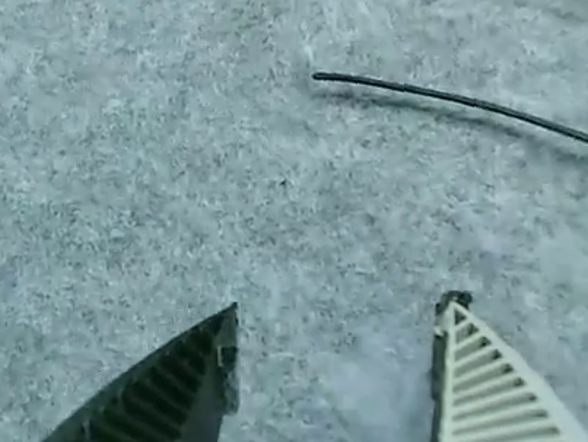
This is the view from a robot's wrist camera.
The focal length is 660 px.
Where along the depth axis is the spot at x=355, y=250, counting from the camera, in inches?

Roughly 6.1 inches.

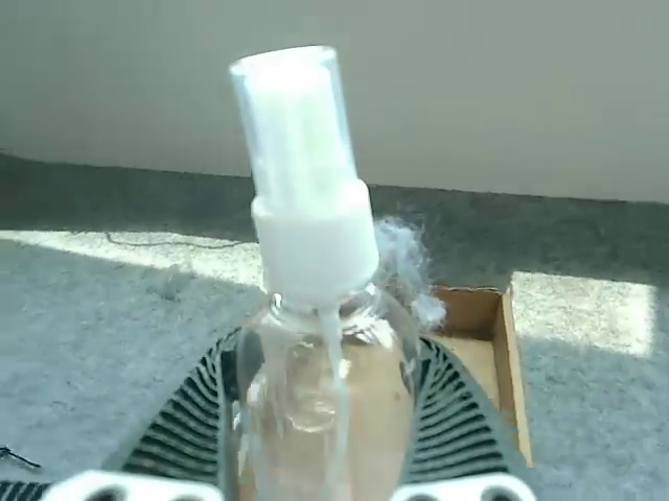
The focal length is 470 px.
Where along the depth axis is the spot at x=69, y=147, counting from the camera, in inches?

Roughly 23.1 inches.

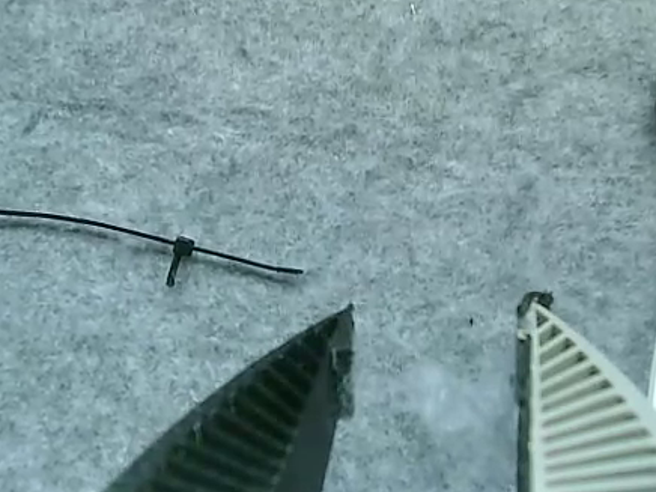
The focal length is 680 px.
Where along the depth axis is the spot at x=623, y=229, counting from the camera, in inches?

Roughly 7.0 inches.

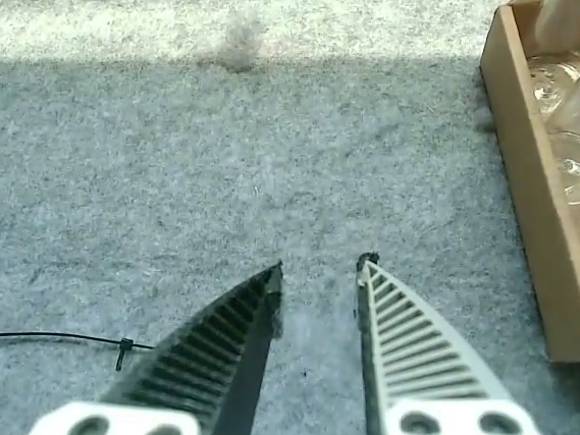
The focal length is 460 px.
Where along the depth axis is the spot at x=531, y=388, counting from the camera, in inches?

Roughly 7.4 inches.

